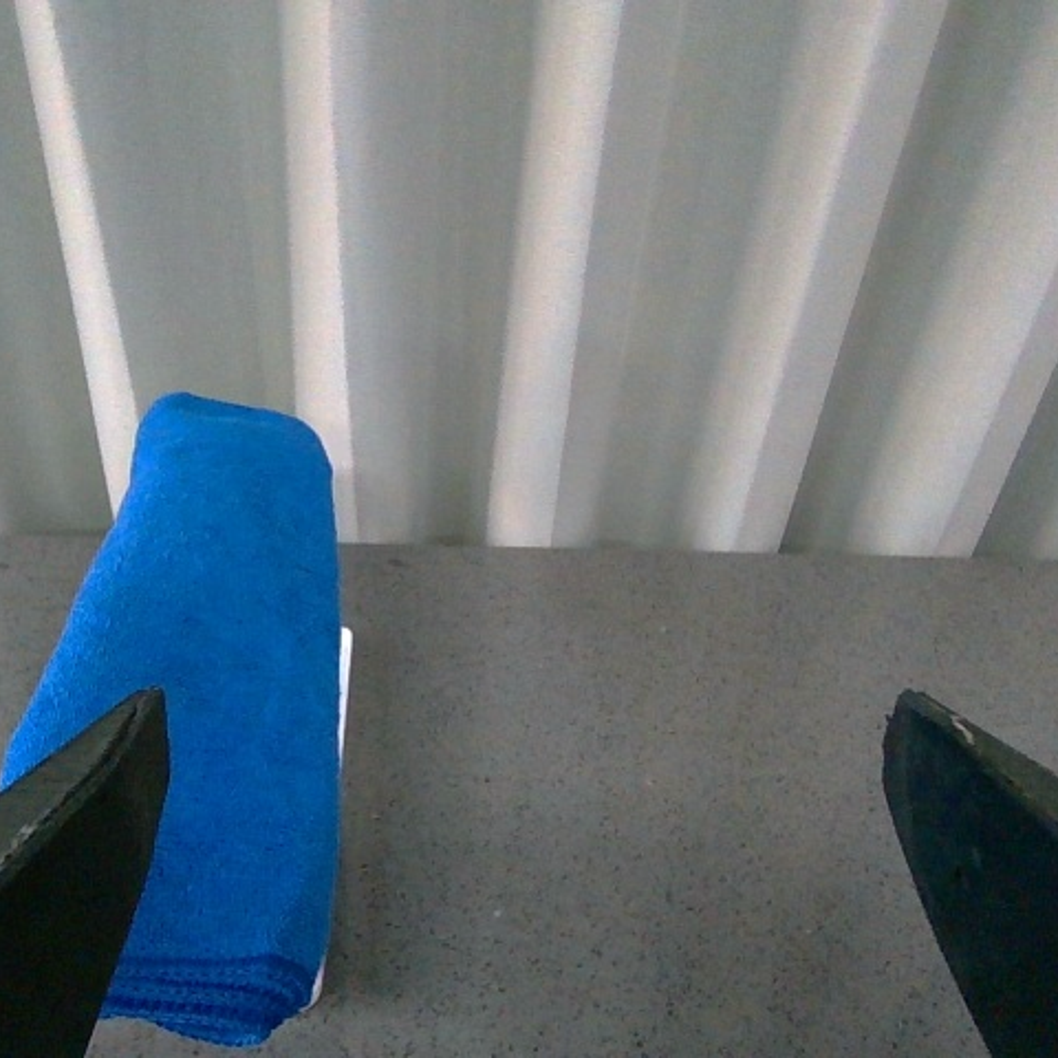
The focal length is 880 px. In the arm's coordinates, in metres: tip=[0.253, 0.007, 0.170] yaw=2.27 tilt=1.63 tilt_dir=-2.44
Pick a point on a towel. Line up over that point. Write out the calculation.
Towel: pixel (206, 706)
Spot straight below the gripper: below the image
Offset right in the image ~ -0.085 m
Offset up in the image ~ 0.165 m
Image right, in the arm's axes = (cos(yaw), sin(yaw)) = (cos(2.27), sin(2.27)) = (-0.644, 0.765)
Image up, in the arm's axes = (-sin(yaw), cos(yaw)) = (-0.765, -0.644)
Move = offset right * image right + offset up * image up = -0.085 * (-0.644, 0.765) + 0.165 * (-0.765, -0.644) = (-0.071, -0.171) m
Goal = tip + move = (0.253, 0.007) + (-0.071, -0.171) = (0.182, -0.164) m
Length of the move = sqrt((-0.071)**2 + (-0.171)**2) = 0.185 m
Lined up before moving (within 0.02 m)? 0.185 >= 0.02, so no
